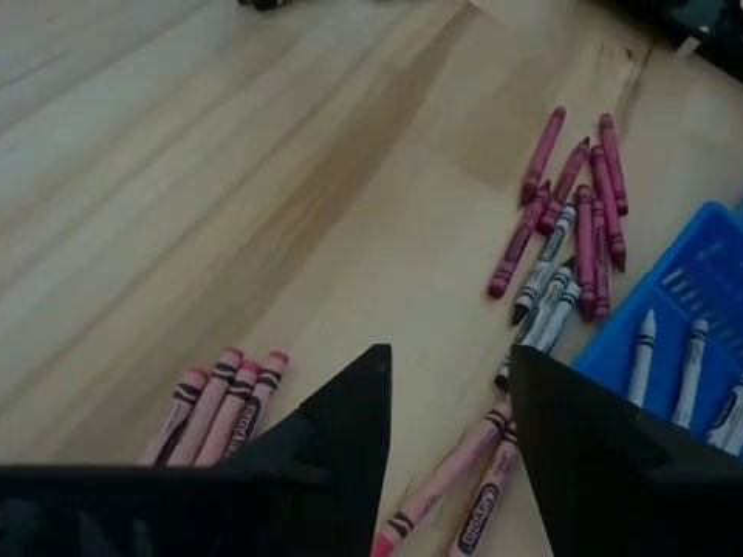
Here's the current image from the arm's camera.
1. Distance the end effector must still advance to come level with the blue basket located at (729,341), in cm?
15.5
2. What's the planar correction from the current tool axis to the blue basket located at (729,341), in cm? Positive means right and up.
16.9, -7.0
